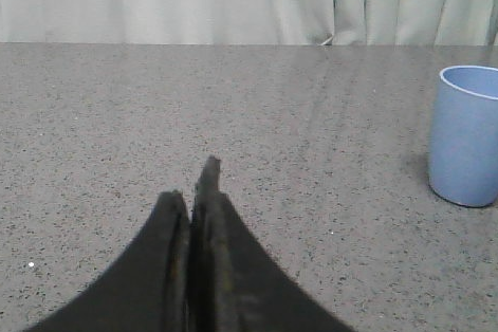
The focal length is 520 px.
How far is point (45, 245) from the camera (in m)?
0.385
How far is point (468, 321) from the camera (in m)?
0.332
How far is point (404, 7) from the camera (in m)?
0.856
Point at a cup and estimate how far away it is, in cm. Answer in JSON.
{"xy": [485, 104], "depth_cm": 39.5}
